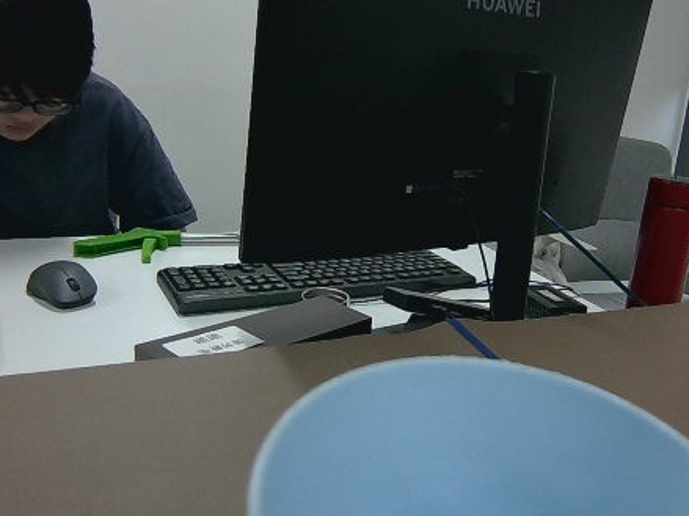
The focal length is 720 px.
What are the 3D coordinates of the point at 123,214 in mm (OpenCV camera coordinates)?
(-366, -73, 1231)

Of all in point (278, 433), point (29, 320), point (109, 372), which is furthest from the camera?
point (29, 320)

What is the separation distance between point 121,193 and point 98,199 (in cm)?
3.9

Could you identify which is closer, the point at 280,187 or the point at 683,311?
the point at 280,187

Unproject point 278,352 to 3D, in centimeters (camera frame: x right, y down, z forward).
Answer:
(-5.2, 7.5, 58.1)

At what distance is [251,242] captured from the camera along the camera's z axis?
674mm

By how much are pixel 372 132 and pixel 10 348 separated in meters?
0.444

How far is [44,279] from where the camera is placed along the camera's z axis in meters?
0.912

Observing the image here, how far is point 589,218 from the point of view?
0.951 meters

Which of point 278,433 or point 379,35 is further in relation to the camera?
point 379,35

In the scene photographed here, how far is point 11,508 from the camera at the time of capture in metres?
0.387

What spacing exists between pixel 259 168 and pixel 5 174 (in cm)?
61.8

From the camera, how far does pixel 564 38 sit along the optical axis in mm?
795

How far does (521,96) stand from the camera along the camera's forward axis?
69.8cm

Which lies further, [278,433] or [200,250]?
[200,250]

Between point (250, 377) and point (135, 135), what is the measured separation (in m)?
0.745

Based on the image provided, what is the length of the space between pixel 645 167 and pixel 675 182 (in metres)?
1.386

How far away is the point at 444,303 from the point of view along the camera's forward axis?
2.740 ft

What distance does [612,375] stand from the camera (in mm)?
581

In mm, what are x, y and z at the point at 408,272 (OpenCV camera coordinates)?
(95, 21, 1059)

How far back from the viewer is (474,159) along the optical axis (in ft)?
2.564

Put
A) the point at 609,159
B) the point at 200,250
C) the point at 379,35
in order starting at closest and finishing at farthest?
1. the point at 379,35
2. the point at 609,159
3. the point at 200,250

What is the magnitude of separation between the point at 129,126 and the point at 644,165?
4.967 ft
